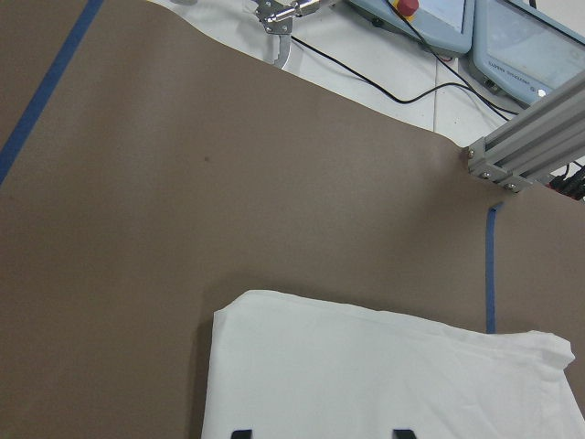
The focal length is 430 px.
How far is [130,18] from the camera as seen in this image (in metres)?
0.34

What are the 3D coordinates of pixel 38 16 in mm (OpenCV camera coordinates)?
(-190, -154, 316)

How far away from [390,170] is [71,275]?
10.82 inches

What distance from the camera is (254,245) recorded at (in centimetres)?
31.7

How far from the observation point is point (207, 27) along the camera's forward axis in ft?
1.64

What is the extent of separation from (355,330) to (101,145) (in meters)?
0.23

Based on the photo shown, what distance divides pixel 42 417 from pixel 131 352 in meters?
0.06

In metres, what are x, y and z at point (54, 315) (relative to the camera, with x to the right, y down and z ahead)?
(-0.142, 0.056, 0.253)

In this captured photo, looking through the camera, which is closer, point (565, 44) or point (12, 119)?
point (12, 119)

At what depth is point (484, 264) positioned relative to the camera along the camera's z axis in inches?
15.62

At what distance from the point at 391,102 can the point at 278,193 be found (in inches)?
12.16

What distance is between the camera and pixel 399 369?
0.33 m

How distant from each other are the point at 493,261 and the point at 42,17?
43.1cm

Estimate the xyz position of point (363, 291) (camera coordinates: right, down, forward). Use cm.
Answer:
(5.6, 5.5, 33.8)

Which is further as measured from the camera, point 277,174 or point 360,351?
point 277,174

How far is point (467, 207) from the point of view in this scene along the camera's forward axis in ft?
1.36

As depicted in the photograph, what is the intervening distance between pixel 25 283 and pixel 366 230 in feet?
0.81

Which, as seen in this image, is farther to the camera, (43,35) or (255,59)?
(255,59)

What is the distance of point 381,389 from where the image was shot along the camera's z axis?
31.5 cm

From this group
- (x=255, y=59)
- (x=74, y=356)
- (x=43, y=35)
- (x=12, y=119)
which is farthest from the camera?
(x=255, y=59)

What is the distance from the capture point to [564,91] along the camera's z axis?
335mm

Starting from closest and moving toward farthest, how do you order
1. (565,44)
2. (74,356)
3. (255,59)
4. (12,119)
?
(74,356) < (12,119) < (255,59) < (565,44)

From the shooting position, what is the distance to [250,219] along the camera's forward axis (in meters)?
0.32
